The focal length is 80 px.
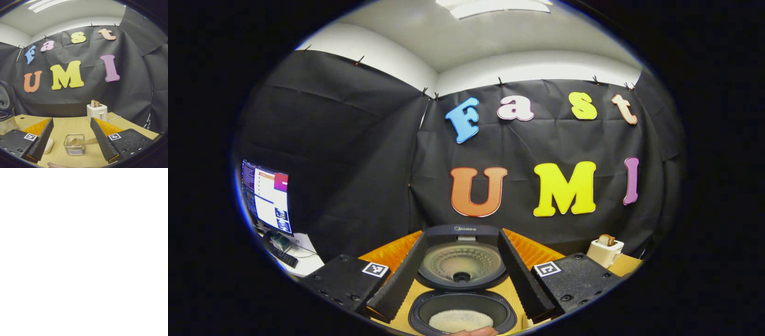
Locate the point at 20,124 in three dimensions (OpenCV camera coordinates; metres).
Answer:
(-0.518, 0.403, 0.364)

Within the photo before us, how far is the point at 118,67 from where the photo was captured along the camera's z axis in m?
0.718

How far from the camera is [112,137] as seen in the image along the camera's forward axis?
66 mm

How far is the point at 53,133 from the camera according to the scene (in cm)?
36.1

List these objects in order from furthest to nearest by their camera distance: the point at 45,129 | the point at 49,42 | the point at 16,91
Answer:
1. the point at 49,42
2. the point at 16,91
3. the point at 45,129

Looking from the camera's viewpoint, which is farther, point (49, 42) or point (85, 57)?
point (49, 42)

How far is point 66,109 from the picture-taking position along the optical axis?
71.8 cm

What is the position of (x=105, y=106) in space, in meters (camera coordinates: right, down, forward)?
(0.160, 0.177, 0.498)

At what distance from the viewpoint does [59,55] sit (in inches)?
33.38

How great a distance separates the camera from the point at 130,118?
62.9 cm

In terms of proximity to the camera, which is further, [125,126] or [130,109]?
[130,109]

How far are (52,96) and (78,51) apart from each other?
66.5 centimetres

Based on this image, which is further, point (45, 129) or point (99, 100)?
point (99, 100)

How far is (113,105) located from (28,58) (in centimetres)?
147.2

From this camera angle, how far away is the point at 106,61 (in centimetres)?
73.9

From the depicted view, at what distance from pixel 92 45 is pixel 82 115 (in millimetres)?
929

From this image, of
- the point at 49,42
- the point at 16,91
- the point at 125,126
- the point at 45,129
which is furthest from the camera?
the point at 49,42

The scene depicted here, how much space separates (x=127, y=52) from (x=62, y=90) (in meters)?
0.903

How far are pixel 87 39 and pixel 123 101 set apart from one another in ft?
3.147

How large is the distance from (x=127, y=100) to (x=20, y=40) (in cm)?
279.3

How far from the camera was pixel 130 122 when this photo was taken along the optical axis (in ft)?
1.316

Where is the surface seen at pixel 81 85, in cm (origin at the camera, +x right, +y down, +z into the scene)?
(-2.8, 2.0, 74.3)

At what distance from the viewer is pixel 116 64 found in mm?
722
